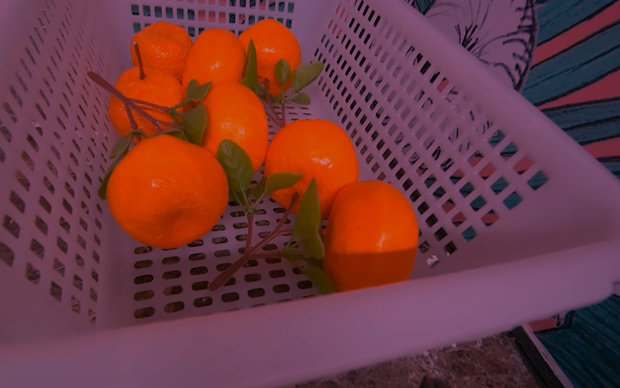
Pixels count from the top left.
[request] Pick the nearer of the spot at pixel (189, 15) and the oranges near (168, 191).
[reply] the oranges near (168, 191)
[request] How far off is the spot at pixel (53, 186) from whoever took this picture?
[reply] approximately 12 centimeters
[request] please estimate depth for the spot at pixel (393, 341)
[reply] approximately 9 centimeters
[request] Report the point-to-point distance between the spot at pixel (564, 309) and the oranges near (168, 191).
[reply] approximately 15 centimeters
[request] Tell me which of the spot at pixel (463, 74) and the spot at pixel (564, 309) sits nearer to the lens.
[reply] the spot at pixel (564, 309)
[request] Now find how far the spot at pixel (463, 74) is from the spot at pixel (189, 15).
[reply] approximately 22 centimeters
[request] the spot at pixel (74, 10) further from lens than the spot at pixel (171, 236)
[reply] yes
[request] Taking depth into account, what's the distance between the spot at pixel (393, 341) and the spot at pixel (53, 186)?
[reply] approximately 14 centimeters
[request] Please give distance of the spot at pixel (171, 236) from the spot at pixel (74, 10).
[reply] approximately 15 centimeters
